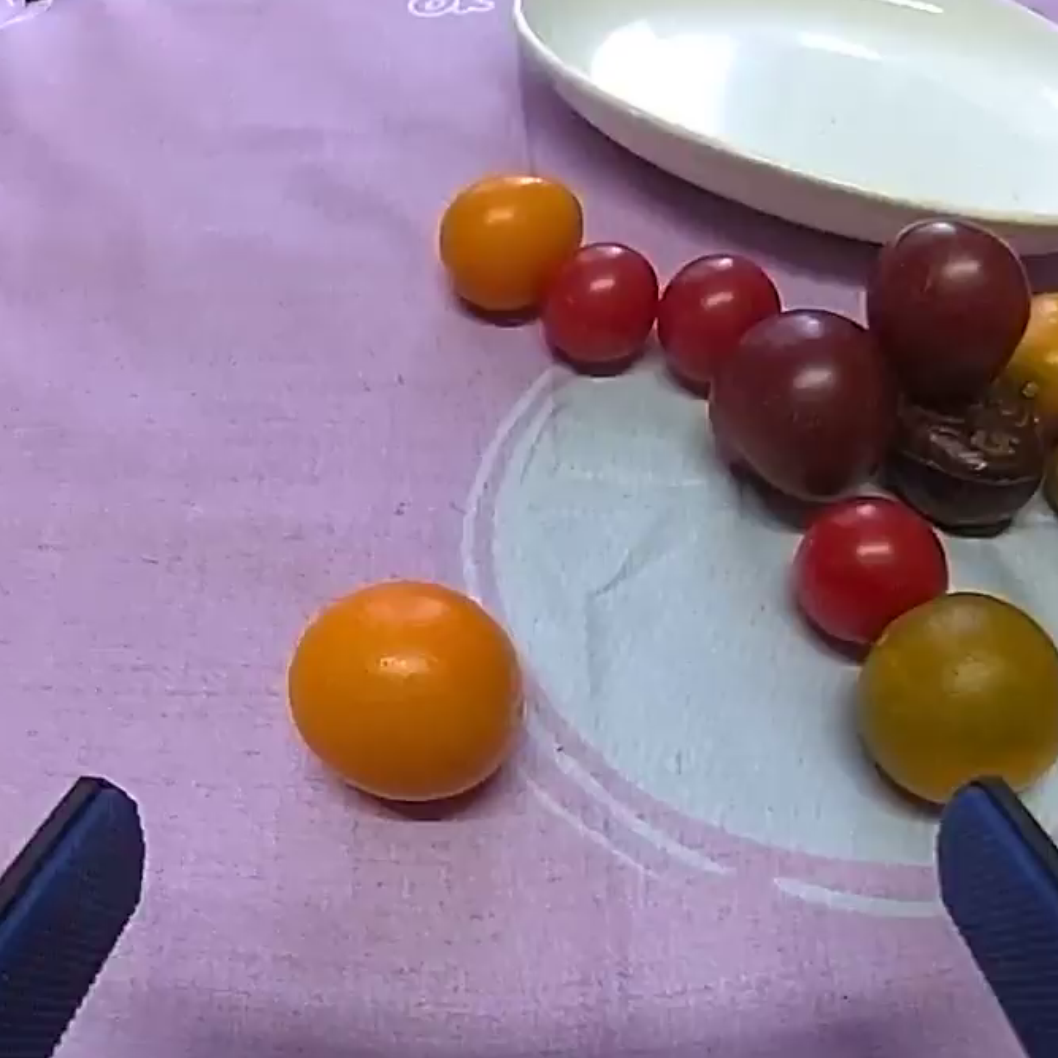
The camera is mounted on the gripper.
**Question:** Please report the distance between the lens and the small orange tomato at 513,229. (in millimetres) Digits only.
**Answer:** 238

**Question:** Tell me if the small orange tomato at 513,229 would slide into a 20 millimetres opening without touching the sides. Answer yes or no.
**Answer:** no

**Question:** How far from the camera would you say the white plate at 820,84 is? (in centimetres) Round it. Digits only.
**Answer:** 34

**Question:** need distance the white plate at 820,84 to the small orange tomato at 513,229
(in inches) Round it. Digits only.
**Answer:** 7

